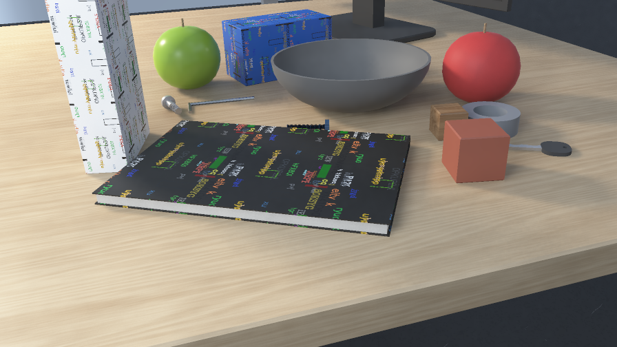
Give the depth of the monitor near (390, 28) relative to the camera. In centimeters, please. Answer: 92.1 cm
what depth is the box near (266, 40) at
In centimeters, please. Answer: 68.7 cm
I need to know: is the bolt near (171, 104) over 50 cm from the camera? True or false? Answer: true
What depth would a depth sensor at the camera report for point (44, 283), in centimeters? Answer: 34.8 cm
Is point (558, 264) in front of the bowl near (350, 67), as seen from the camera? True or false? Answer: true
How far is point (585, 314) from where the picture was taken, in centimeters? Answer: 121.0 cm
